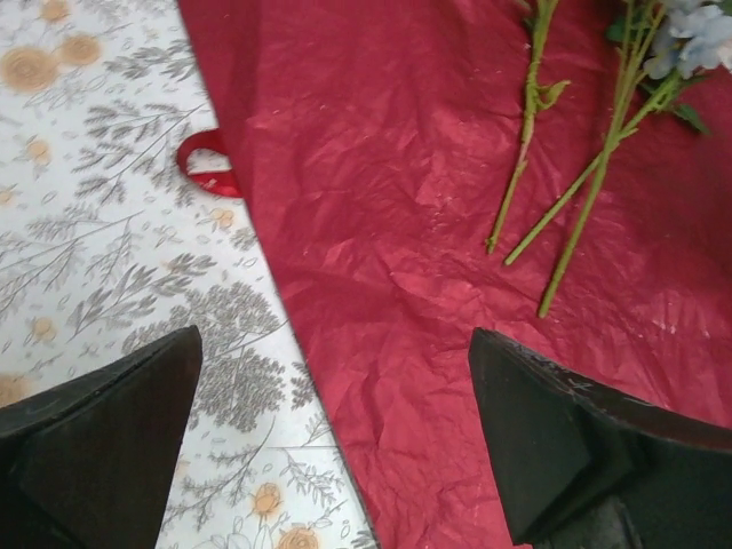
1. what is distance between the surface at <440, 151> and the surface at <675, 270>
Around 23.8 cm, point to point.
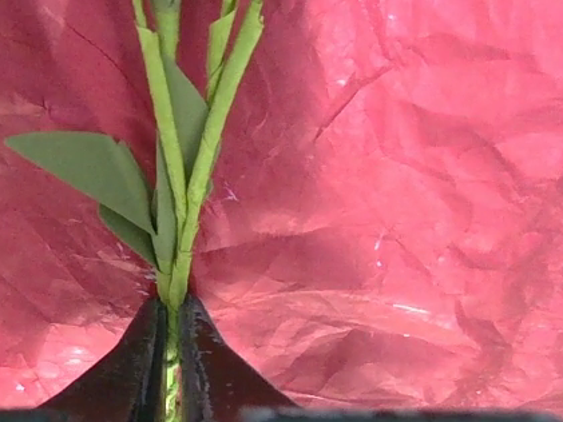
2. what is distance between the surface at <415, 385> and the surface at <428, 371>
Around 0.5 cm, point to point.
